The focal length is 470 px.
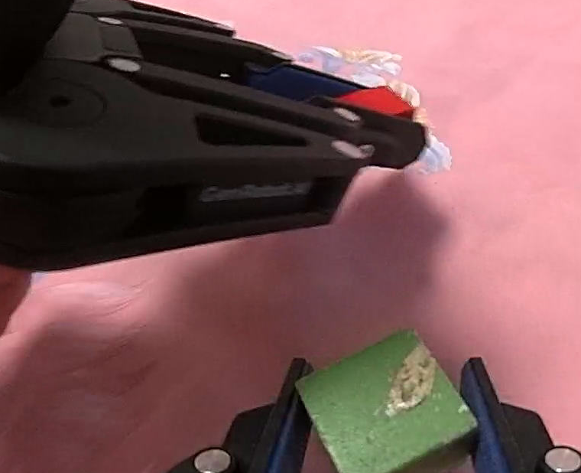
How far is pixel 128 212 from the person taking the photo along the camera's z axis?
70 mm

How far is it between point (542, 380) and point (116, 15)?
170 mm

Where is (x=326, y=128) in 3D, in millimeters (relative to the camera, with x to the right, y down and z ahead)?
(8, -25, 108)

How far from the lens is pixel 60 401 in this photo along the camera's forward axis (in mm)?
169

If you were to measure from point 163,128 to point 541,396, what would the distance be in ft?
0.43

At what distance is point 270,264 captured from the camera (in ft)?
0.61

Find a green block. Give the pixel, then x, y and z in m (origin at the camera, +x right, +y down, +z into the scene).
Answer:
(387,428), at (0.019, 0.039, 0.089)

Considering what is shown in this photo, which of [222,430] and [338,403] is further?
[222,430]

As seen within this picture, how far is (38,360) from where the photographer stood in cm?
18.2

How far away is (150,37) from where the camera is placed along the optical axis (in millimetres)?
124

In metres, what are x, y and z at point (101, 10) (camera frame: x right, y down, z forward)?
(-0.055, -0.062, 0.113)

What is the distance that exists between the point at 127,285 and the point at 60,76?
14.2 centimetres

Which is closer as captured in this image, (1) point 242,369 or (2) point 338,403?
(2) point 338,403

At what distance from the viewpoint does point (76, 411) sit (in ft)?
0.54

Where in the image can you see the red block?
[380,99]

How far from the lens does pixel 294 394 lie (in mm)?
104

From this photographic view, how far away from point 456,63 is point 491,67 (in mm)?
21

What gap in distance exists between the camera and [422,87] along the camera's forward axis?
0.23 metres
